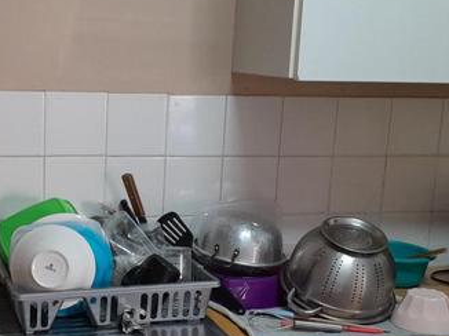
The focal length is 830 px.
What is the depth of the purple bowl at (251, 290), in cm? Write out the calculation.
Endpoints: (220, 294), (283, 294)
Physical size ≈ 14.5 cm
Size in the image = 283 - 220 = 63 px
Depth = focal length · physical size / size in the image = 830 · 14.5 / 63 = 191.0 cm
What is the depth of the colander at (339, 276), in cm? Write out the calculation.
Endpoints: (282, 271), (395, 271)
Physical size ≈ 24.2 cm
Size in the image = 395 - 282 = 113 px
Depth = focal length · physical size / size in the image = 830 · 24.2 / 113 = 177.8 cm
